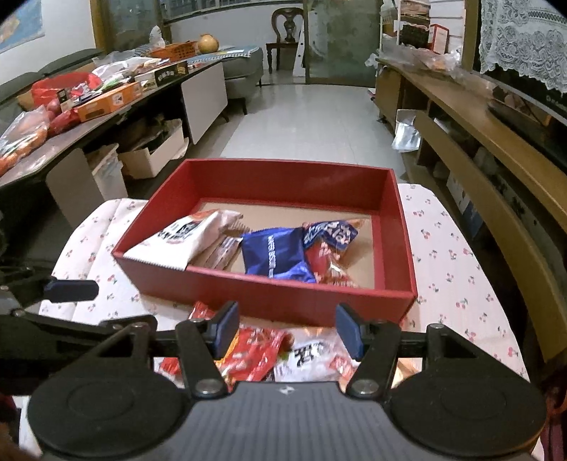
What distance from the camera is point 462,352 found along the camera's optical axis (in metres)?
0.063

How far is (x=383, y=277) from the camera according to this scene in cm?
27.1

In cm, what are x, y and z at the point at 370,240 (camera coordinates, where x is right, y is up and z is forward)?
(10.6, -1.1, 31.2)

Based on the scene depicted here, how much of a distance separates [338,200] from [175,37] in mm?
3972

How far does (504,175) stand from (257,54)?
174.4cm

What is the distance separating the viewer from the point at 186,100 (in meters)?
0.877

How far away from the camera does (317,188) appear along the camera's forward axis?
34.4 cm

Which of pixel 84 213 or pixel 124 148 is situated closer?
pixel 84 213

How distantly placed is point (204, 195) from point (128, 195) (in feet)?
1.605

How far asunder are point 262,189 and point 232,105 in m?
1.531

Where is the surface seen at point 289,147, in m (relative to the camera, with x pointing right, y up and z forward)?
(0.027, 0.376, 1.164)

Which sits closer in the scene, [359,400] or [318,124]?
[359,400]

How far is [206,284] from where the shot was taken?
217 mm

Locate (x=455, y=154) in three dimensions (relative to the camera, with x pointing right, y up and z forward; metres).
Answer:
(0.363, 0.167, 0.462)

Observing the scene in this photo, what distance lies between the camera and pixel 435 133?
55.4 cm

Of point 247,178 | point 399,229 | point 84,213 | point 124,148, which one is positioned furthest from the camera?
point 124,148

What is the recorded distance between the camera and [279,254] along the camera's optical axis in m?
0.276

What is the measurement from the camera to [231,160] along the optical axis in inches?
13.33

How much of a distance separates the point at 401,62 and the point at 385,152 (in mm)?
434

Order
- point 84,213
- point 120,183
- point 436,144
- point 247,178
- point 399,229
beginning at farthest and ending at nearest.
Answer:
point 120,183
point 436,144
point 84,213
point 247,178
point 399,229

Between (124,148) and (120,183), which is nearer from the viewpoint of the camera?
(120,183)

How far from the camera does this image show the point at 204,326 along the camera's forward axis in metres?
0.096

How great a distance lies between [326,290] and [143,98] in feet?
2.344
